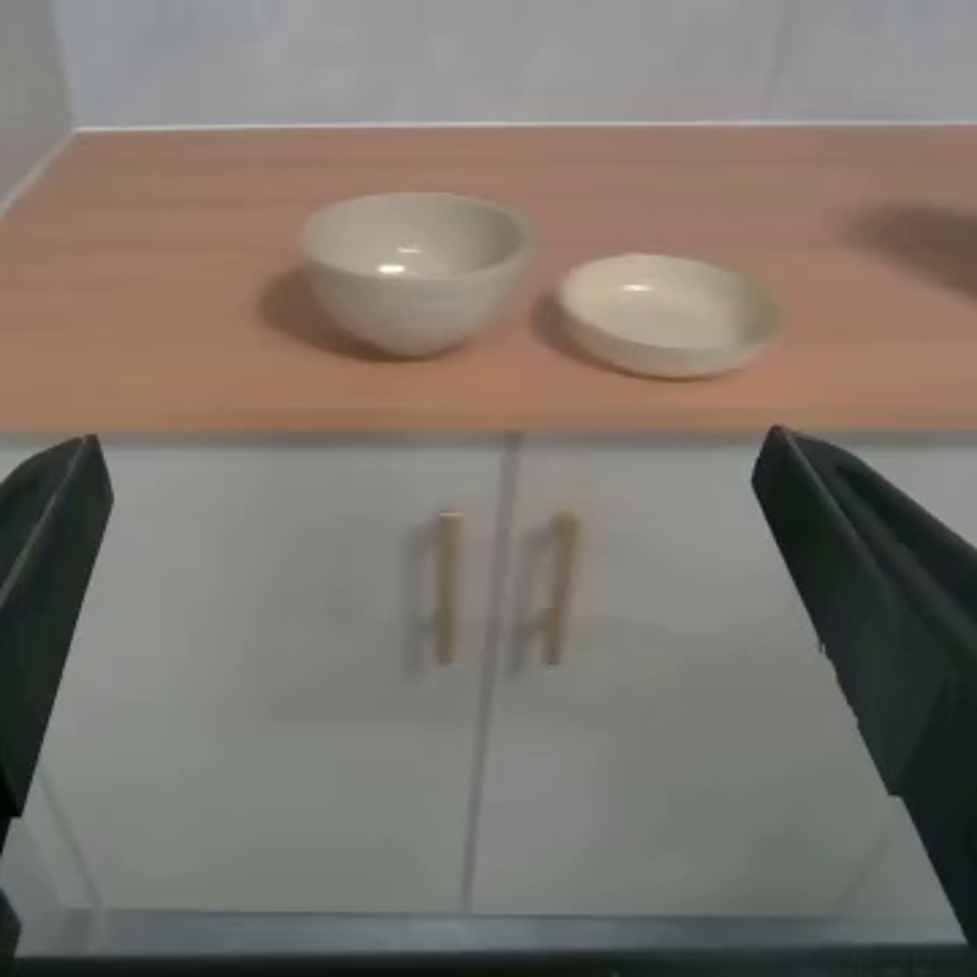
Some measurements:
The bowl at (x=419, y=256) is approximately 12 cm in width.
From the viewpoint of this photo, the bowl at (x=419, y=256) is 61 cm away.
